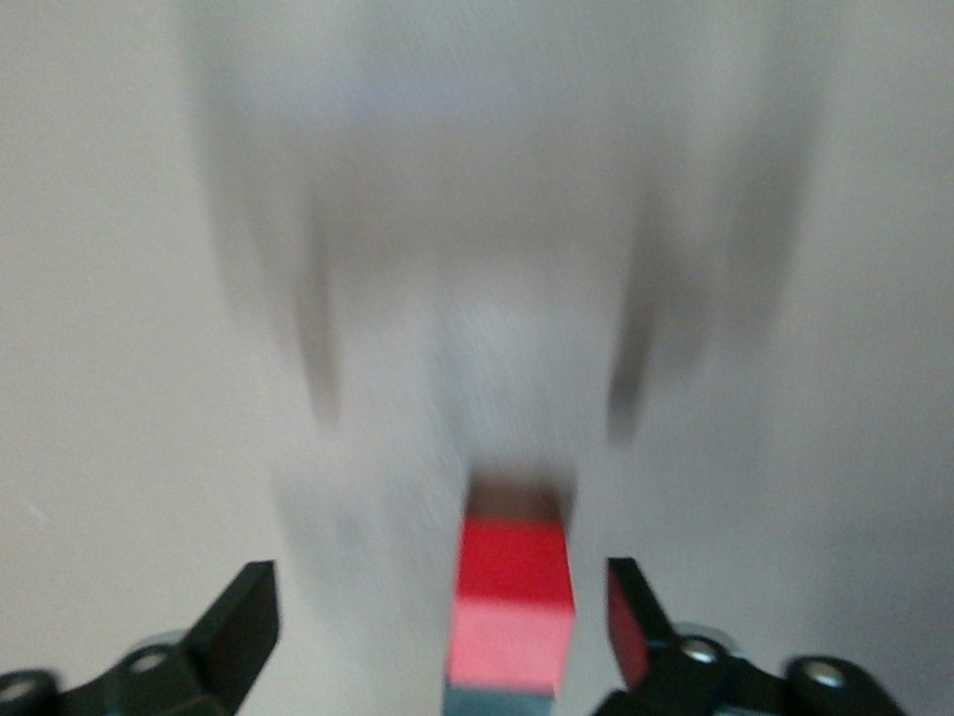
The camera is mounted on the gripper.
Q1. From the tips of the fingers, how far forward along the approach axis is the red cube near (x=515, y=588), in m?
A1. 0.009 m.

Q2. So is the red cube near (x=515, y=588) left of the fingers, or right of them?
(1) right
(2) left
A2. (1) right

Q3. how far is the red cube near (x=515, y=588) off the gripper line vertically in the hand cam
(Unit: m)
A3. Down: 0.010 m.

